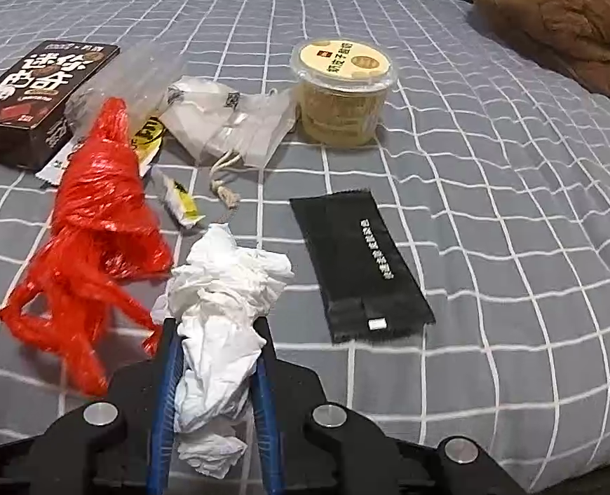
**Distance from camera to pixel <259, 12> minus distance to pixel <101, 192>: what is it? [inches]**
I'd say 15.1 inches.

**what depth is pixel <116, 402> at
[inches]**
It's 3.1 inches away.

**Report the depth value at pixel <334, 376>. [inches]**
Roughly 8.4 inches from the viewpoint.

**Could you estimate how far pixel <98, 15> is from the camera? [inches]**
21.9 inches or so.

**Looking at this photo, is pixel <278, 477> farther from the camera than pixel <486, 389>? Reply YES or NO.**
NO

**Measure pixel <101, 192> to pixel <334, 376>, straight line. [inches]**
Best guess: 6.2 inches.

